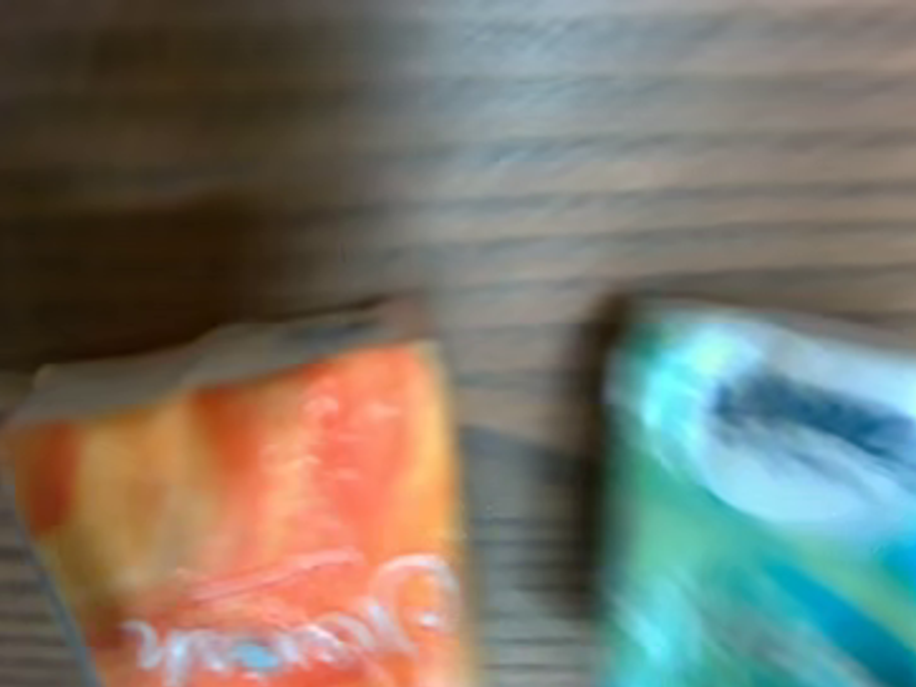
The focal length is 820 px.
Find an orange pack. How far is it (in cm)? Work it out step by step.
Location: (233, 471)
Edges: (68, 627), (463, 539)
Size in pixels = √((463 - 68)² + (627 - 539)²) = 405 px
True size ≈ 4.9 cm
Distance = focal length × true size / size in pixels = 820 × 4.9 / 405 = 9.9 cm
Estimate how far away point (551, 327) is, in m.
0.124
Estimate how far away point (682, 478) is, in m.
0.114
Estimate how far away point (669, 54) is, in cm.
11.1
